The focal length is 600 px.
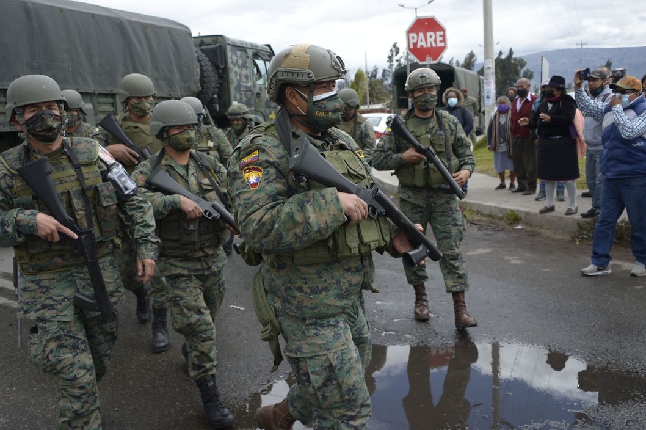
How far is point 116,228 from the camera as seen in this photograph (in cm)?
322

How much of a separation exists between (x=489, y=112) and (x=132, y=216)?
37.5 ft

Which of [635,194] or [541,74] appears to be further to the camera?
[541,74]

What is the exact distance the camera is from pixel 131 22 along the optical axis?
10019 mm

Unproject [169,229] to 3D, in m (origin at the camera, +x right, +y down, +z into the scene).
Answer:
(-0.99, 0.10, 3.86)

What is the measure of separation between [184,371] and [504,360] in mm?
2232

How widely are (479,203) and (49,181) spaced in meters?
7.42

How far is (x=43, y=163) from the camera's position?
2.87 metres

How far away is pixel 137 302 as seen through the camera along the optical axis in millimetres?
5389

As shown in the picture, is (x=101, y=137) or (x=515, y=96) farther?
(x=515, y=96)

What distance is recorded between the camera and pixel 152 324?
499cm

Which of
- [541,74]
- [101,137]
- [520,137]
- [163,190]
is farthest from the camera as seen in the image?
[541,74]

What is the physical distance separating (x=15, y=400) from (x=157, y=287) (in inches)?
44.4

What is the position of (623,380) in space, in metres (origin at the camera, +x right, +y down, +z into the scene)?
(1.86, 1.02, 3.77)

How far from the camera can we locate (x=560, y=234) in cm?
769

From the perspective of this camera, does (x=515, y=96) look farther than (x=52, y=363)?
Yes

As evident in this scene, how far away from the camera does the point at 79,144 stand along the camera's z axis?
3164 millimetres

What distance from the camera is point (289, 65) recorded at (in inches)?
102

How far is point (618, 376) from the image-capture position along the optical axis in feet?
12.6

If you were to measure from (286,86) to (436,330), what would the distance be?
110 inches

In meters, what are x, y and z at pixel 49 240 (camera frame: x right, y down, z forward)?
(-1.28, 0.12, 2.80)

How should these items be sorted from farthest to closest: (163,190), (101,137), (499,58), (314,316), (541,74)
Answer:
(499,58) → (541,74) → (101,137) → (163,190) → (314,316)

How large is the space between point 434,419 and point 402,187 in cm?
213
